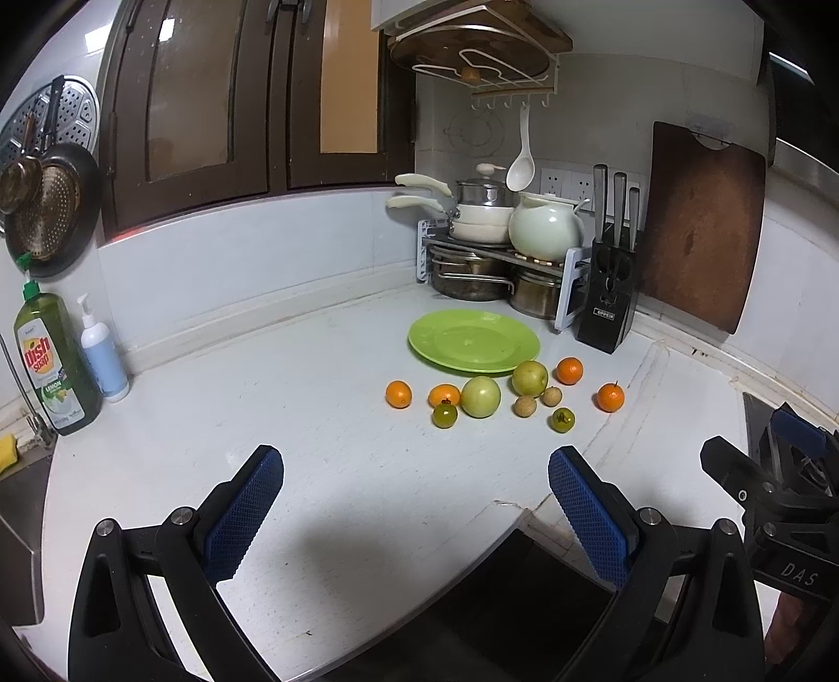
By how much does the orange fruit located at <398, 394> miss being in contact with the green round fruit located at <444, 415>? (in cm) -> 3.9
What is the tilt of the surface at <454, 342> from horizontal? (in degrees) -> 2
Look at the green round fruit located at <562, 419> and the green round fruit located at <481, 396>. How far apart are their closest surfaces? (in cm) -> 6.7
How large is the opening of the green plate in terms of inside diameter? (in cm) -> 19.5
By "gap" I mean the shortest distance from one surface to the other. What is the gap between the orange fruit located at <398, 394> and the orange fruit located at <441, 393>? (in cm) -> 2.2
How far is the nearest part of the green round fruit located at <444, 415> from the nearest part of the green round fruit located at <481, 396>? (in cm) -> 1.4
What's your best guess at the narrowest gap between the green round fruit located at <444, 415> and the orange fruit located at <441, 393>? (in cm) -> 1.2
